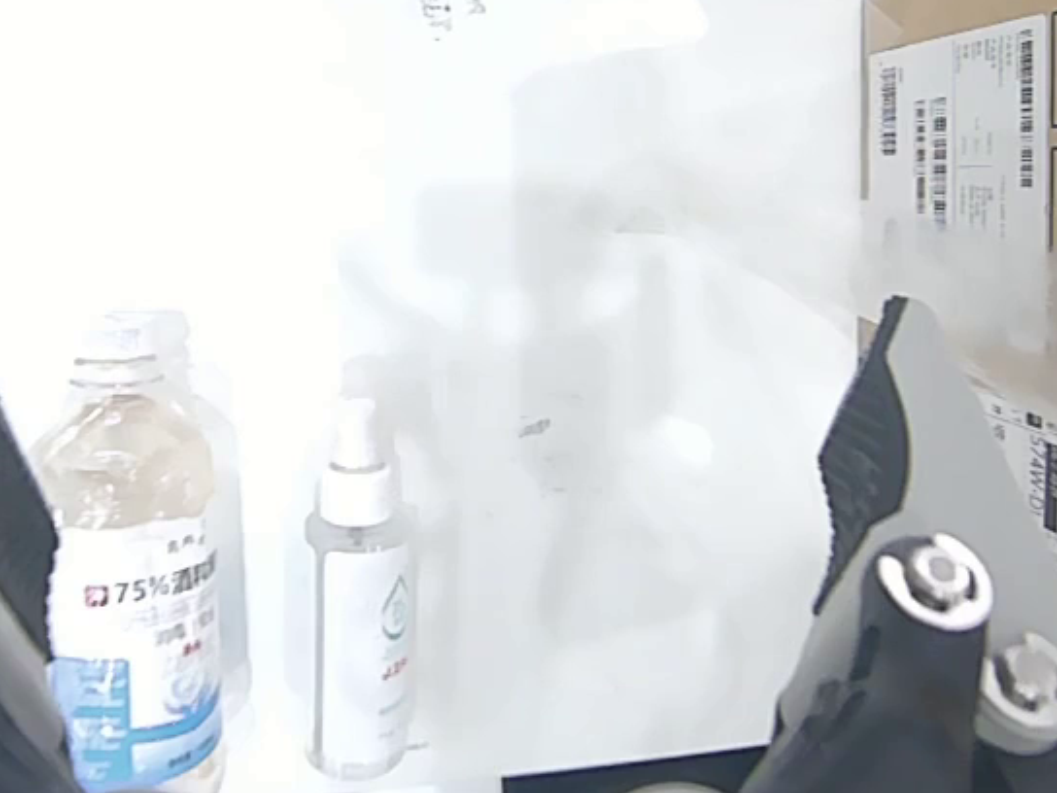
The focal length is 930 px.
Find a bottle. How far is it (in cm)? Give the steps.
Location: (364, 605)
Endpoints: (359, 399), (363, 778)
Size in the image = √((363 − 359)² + (778 − 399)²) = 379 px
True size ≈ 14.0 cm
Distance = focal length × true size / size in the image = 930 × 14.0 / 379 = 34.4 cm
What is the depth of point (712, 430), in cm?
37.3
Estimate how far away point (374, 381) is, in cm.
36.1
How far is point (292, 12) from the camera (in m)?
0.34
